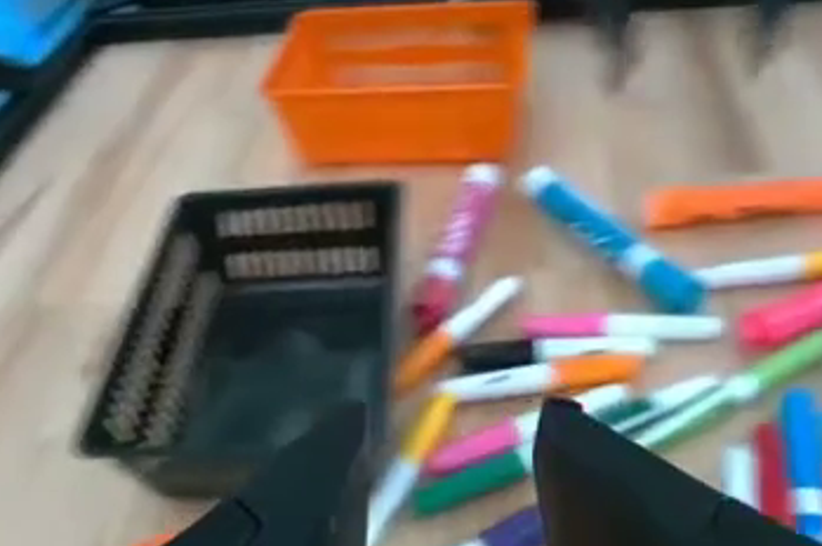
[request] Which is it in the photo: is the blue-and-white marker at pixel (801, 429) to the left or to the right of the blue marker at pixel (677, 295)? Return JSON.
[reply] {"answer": "right"}
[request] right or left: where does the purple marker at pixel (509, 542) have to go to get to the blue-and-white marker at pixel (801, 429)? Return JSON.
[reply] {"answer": "right"}
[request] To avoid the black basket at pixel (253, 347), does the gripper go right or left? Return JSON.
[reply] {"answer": "right"}
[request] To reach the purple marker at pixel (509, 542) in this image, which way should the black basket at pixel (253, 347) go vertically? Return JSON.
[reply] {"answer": "down"}
